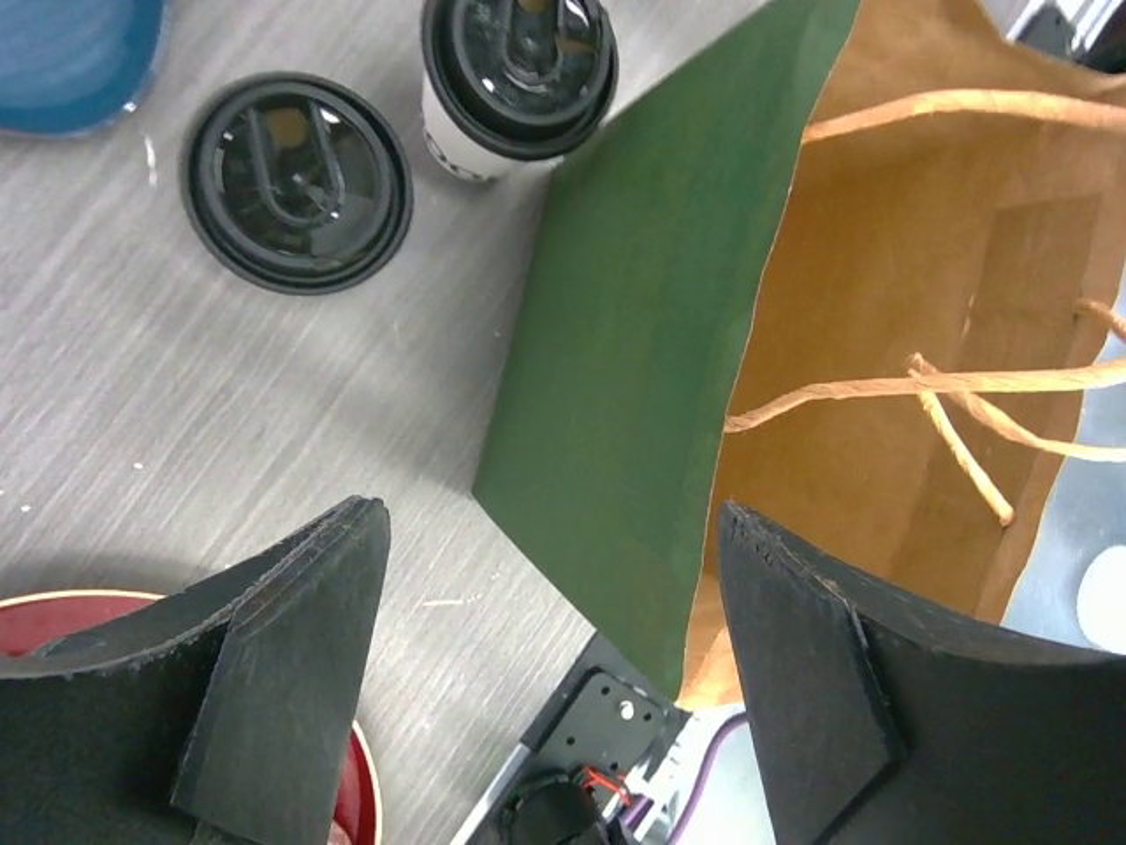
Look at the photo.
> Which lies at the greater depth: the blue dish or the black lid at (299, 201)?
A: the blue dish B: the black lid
A: the blue dish
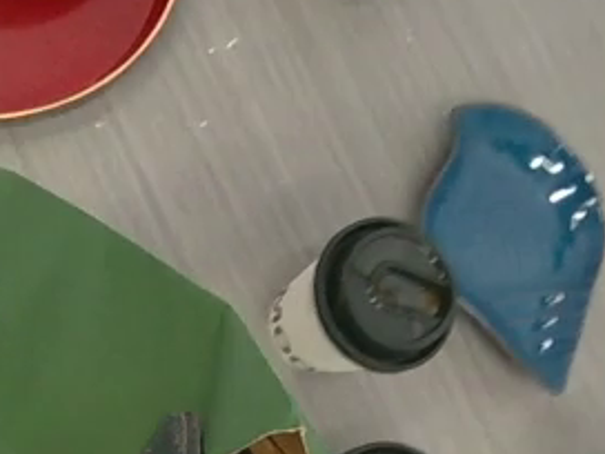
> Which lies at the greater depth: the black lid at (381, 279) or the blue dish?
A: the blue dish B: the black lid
A: the blue dish
